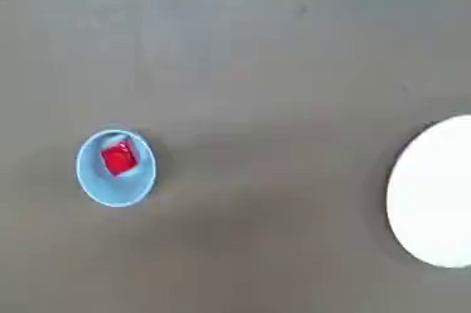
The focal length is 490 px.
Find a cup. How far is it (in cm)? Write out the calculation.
Pixel: (109, 191)
Opposite edges: (76, 167), (154, 167)
Span in pixels = 154 - 76 = 78 px
Actual span: about 8.1 cm
Depth = focal length * actual span / span in pixels = 490 * 8.1 / 78 = 50.9 cm
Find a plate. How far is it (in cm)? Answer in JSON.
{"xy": [462, 189], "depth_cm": 57.4}
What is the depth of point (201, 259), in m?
0.59
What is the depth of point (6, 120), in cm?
54.1
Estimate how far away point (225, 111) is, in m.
0.55
